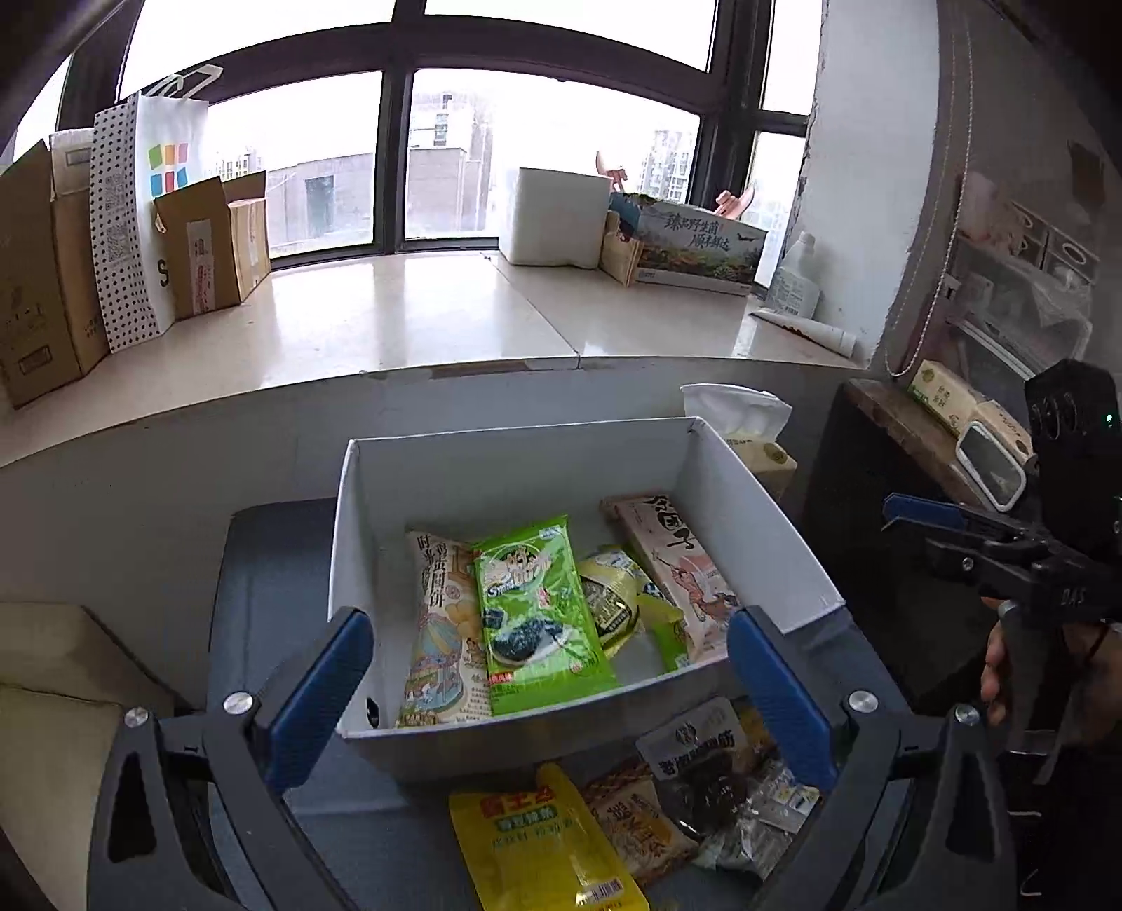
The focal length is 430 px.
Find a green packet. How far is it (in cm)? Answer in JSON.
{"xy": [543, 649], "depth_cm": 25.0}
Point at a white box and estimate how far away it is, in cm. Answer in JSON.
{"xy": [469, 485], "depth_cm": 33.4}
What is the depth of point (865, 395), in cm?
52.8
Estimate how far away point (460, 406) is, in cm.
39.3
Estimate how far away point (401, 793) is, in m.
0.212
